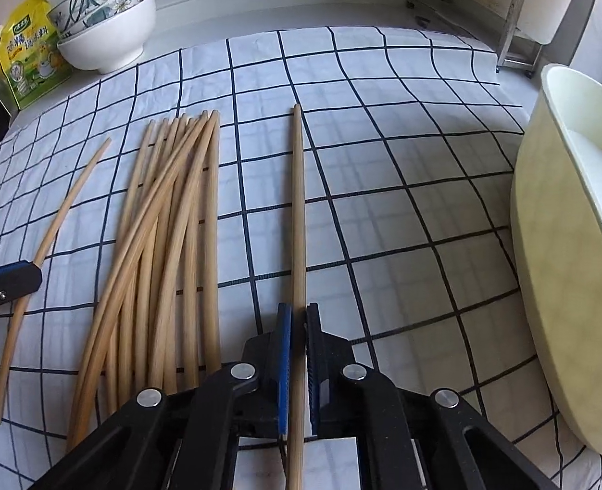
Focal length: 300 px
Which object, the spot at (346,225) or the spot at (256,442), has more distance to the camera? the spot at (346,225)
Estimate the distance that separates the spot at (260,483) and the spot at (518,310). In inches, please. roughly 6.1 inches
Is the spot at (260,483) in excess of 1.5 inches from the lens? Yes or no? yes
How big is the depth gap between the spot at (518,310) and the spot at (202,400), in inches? roughly 2.5 inches
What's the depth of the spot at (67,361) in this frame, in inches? roughly 4.7 inches
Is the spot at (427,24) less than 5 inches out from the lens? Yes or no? no
